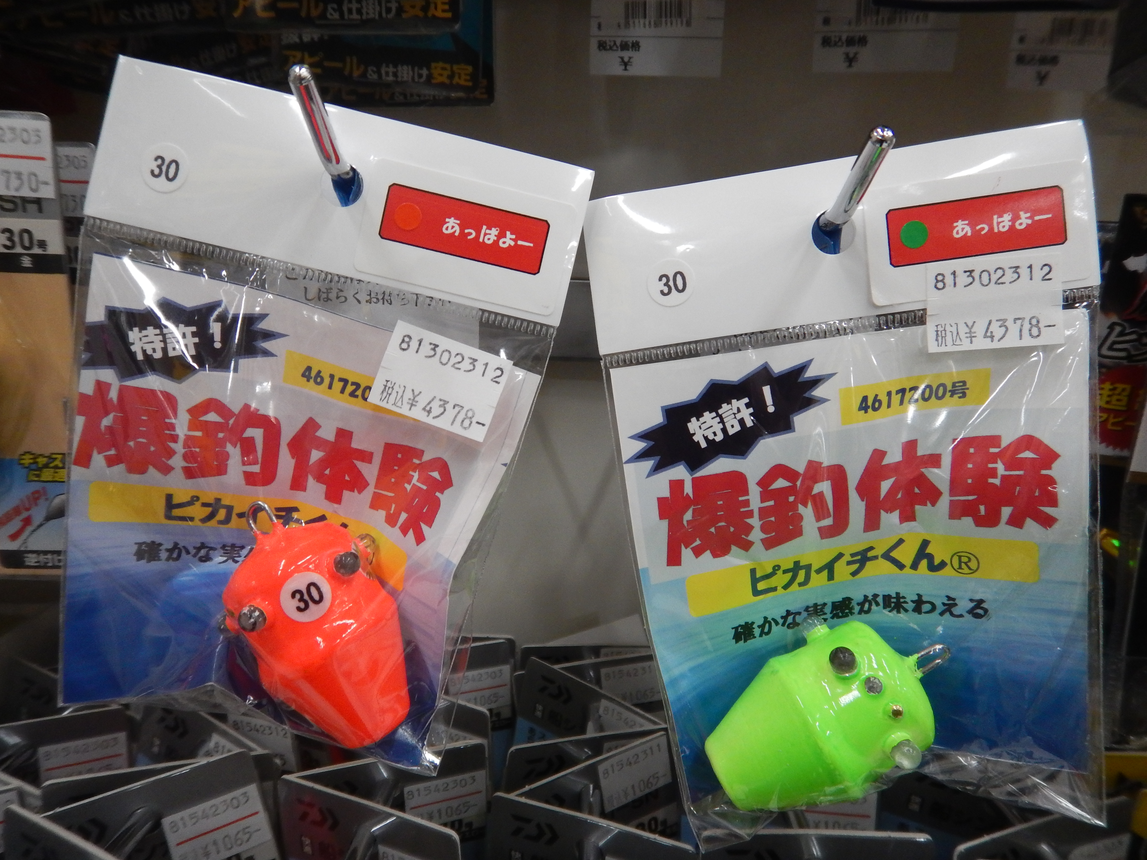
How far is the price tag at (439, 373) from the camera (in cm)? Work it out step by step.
Endpoints: (382, 360), (497, 402)
Physical size ~ 2.3 cm
Size in the image = sqrt((497 - 382)**2 + (402 - 360)**2) = 122 px
Focal length ~ 790 px
Distance from the camera = focal length * physical size / size in the image = 790 * 2.3 / 122 = 14.9 cm
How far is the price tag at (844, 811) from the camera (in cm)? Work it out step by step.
Endpoints: (806, 826), (876, 811)
Physical size ~ 2.2 cm
Size in the image = sqrt((876 - 806)**2 + (826 - 811)**2) = 72 px
Distance from the camera = focal length * physical size / size in the image = 790 * 2.2 / 72 = 24.1 cm
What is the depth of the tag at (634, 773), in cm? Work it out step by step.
Endpoints: (600, 788), (669, 755)
Physical size ~ 2.2 cm
Size in the image = sqrt((669 - 600)**2 + (788 - 755)**2) = 76 px
Distance from the camera = focal length * physical size / size in the image = 790 * 2.2 / 76 = 22.9 cm
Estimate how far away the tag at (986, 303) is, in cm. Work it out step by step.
Endpoints: (926, 306), (1062, 297)
Physical size ~ 2.4 cm
Size in the image = sqrt((1062 - 926)**2 + (306 - 297)**2) = 136 px
Distance from the camera = focal length * physical size / size in the image = 790 * 2.4 / 136 = 13.9 cm
